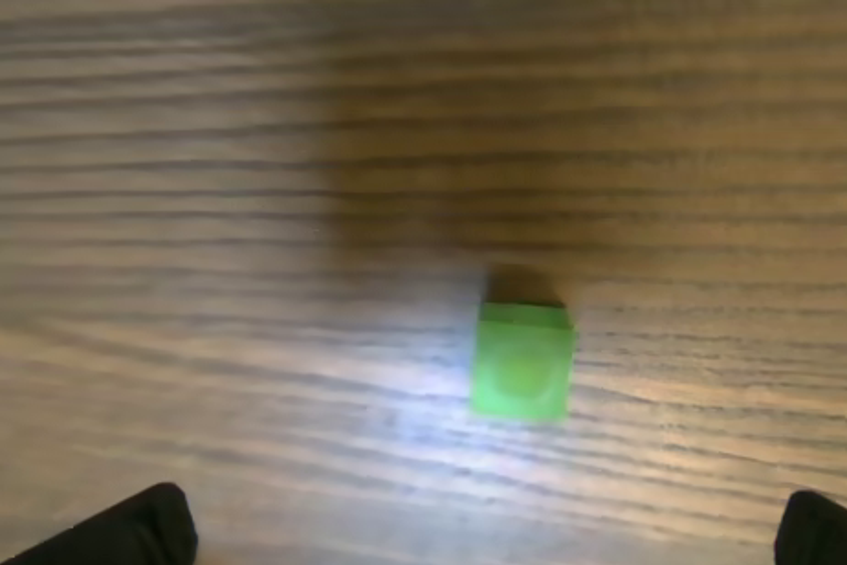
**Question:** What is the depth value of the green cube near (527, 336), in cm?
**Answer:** 16.5 cm

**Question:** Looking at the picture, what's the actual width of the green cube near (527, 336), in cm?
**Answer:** 2.6 cm

